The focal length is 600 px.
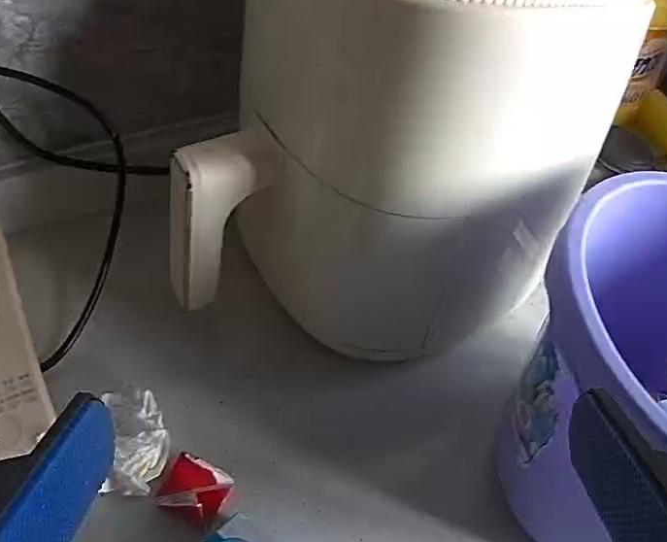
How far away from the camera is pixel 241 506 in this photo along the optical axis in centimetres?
30.8

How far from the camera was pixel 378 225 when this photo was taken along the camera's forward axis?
0.945 ft

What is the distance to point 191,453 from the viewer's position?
325 mm

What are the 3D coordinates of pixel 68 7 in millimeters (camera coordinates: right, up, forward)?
(-174, 169, 335)

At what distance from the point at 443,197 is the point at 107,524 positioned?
24.5 centimetres

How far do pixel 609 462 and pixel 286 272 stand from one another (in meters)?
0.278

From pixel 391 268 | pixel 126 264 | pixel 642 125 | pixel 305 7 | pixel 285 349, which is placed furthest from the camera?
pixel 642 125

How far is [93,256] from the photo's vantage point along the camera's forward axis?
413 millimetres

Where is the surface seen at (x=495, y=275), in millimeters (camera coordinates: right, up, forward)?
(94, -3, 338)

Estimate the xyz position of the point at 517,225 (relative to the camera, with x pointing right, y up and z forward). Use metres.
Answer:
(0.100, 0.024, 0.312)

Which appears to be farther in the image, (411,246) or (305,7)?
(411,246)

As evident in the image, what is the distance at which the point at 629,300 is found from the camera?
332 millimetres

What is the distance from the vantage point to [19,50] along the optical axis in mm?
337

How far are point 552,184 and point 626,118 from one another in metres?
0.394

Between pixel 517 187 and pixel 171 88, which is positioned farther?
pixel 171 88

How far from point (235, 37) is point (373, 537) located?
13.80 inches

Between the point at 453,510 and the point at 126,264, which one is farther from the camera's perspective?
the point at 126,264

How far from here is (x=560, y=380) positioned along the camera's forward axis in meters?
0.244

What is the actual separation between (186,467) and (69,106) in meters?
0.262

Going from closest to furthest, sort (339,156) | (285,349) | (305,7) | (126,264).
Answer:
(305,7) → (339,156) → (285,349) → (126,264)

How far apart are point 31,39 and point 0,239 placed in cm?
14.1

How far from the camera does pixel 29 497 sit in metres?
0.079

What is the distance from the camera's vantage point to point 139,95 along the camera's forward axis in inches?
16.17
